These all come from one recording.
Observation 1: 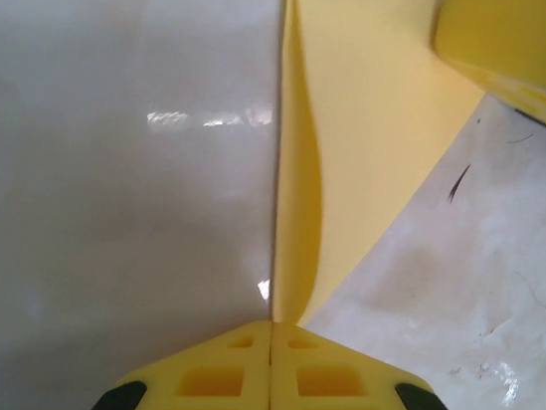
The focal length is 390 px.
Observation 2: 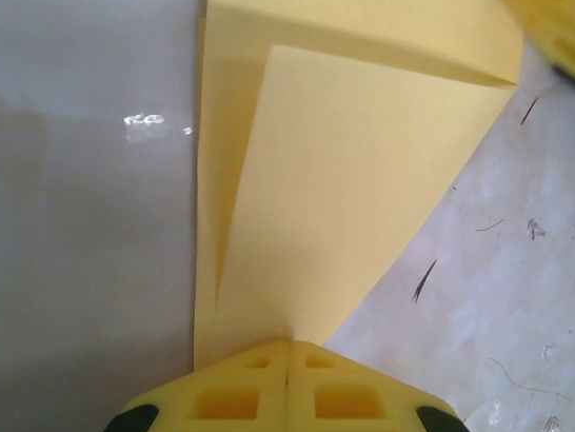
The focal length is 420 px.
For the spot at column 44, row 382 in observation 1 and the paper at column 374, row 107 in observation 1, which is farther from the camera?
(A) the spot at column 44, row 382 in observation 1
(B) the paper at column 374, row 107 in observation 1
B
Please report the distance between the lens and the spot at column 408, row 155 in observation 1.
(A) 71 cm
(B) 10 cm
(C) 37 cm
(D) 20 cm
B
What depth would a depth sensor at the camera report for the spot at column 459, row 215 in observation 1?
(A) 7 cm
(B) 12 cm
B
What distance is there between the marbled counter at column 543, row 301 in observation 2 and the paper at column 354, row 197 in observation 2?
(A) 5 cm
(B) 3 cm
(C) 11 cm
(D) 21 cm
C
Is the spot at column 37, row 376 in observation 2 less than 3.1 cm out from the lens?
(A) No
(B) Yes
A
